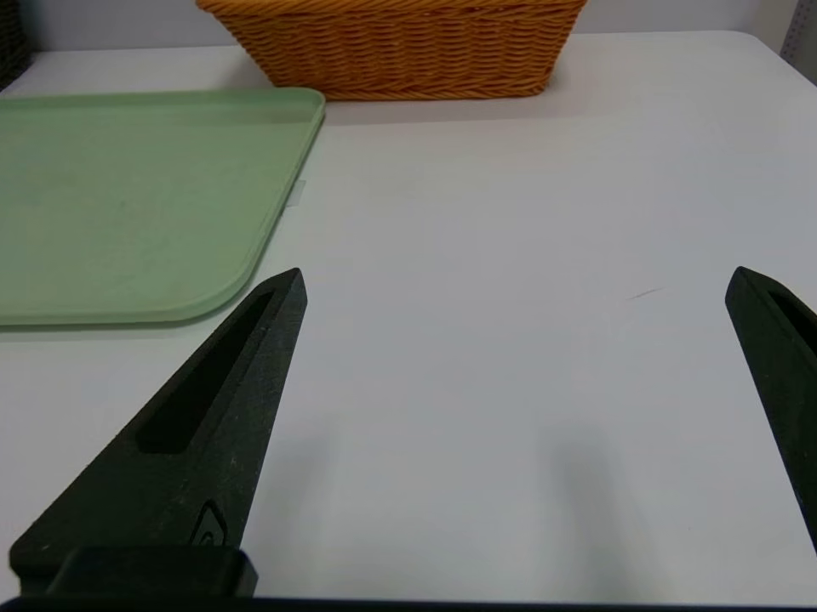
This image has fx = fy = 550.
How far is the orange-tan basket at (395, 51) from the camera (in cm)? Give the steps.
Real size ≈ 24.0 cm
Edges: (246, 50), (561, 50)
Size in the image = 561 - 246 = 315 px
Distance from the camera = focal length × real size / size in the image = 550 × 24.0 / 315 = 41.9 cm
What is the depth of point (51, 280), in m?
0.288
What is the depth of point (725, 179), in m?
0.347
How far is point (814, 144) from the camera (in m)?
0.378
